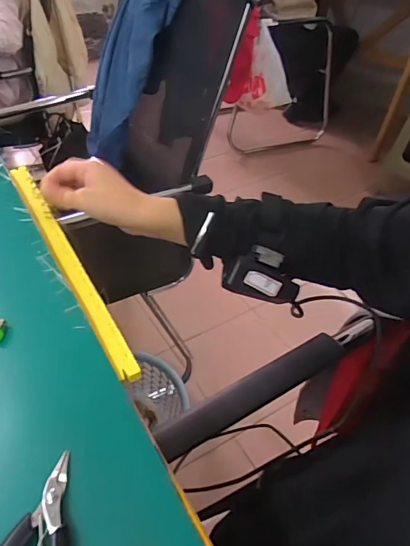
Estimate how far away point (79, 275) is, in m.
0.429
